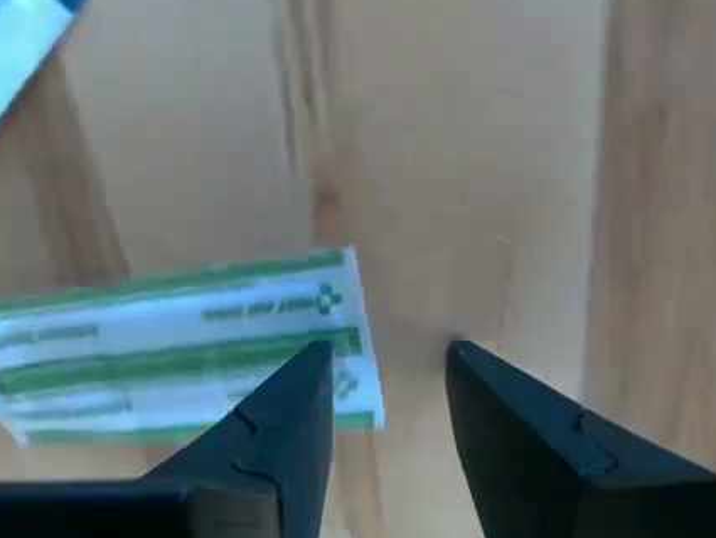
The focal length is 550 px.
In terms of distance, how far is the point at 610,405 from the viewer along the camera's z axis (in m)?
0.118

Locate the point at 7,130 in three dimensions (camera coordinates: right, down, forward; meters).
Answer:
(-0.067, -0.026, 0.101)

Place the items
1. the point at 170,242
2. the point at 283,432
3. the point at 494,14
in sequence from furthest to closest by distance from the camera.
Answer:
1. the point at 170,242
2. the point at 494,14
3. the point at 283,432

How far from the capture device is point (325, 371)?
0.092 meters

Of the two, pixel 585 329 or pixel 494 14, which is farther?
pixel 585 329

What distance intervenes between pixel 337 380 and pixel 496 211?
0.163ft

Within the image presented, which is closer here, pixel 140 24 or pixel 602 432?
pixel 602 432

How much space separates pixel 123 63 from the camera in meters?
0.094

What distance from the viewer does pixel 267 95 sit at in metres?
0.094

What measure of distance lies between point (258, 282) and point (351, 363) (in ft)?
0.087

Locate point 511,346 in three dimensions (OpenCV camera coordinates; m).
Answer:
(0.032, 0.016, 0.113)

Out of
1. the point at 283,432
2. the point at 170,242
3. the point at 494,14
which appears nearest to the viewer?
the point at 283,432

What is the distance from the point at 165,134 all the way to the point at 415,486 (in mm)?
99

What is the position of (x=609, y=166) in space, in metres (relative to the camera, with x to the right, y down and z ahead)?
(0.044, -0.018, 0.095)

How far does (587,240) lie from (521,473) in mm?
48

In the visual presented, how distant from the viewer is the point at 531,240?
0.103 metres

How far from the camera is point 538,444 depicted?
68 millimetres

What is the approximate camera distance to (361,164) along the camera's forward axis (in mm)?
99

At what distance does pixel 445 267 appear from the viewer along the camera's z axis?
106mm

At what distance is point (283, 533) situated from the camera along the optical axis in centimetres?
6.0

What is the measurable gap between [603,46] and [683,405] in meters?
0.077

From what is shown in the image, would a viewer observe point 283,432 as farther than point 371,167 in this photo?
No
